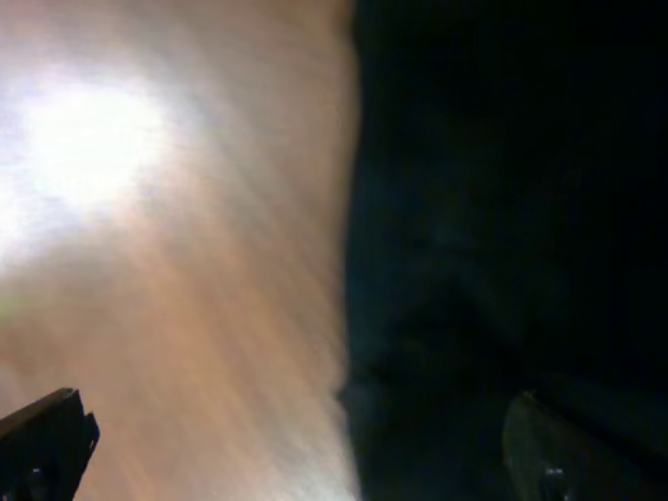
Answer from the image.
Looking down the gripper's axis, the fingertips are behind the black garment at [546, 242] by 10.1 centimetres.
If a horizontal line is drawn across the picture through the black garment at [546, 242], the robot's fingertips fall below it.
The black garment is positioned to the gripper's right.
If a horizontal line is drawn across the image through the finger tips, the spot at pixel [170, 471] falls below it.
